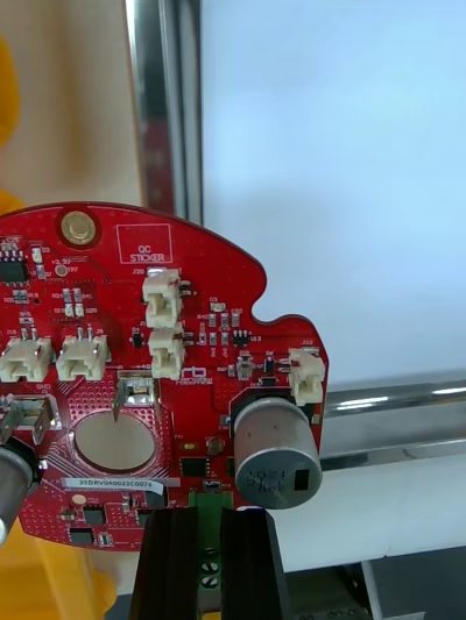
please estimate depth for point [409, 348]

25.3 cm or so.

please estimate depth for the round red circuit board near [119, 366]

10.5 cm or so.

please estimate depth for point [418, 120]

19.5 cm or so.

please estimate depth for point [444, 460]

30.5 cm or so.

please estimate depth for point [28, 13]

15.6 cm or so.

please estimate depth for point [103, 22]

16.1 cm or so.

